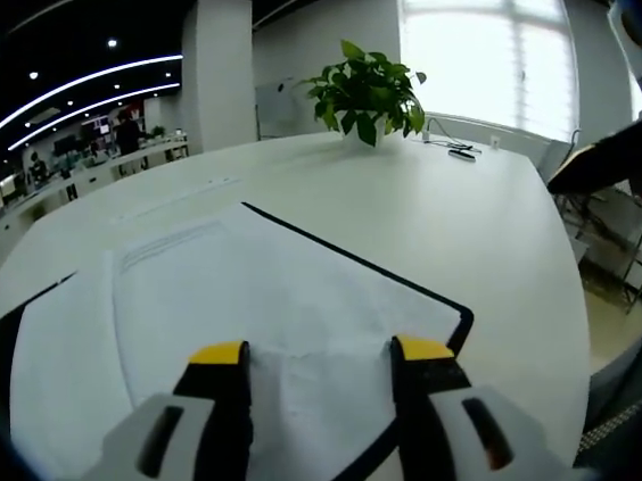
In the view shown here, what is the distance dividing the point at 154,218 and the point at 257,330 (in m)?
0.296

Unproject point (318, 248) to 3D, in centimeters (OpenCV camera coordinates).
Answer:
(-0.2, 0.7, 20.2)

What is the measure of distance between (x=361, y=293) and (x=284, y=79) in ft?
11.087

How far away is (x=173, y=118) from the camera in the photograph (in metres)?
5.120

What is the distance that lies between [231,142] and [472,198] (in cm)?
274.6

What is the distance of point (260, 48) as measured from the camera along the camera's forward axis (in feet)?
9.217

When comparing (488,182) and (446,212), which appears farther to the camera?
(488,182)

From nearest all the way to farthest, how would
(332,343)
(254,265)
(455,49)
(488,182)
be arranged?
1. (332,343)
2. (254,265)
3. (488,182)
4. (455,49)

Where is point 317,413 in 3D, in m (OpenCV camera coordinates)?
(-0.002, 0.075, 0.084)

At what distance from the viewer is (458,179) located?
0.437 metres

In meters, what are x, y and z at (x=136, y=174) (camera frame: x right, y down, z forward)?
(-0.706, -0.244, 0.688)

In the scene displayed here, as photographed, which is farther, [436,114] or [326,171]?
[436,114]

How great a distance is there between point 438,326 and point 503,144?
2.156 m

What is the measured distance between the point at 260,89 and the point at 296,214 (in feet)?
11.687

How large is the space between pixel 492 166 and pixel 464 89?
158.6 centimetres

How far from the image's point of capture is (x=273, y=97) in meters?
2.868

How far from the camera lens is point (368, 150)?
69.5 cm

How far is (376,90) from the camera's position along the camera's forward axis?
51.7 cm

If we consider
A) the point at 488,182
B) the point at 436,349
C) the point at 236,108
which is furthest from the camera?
the point at 236,108

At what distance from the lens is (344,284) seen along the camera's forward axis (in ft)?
0.528

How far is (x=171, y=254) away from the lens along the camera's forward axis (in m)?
0.197

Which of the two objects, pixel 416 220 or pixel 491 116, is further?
pixel 491 116

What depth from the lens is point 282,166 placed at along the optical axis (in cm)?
53.4
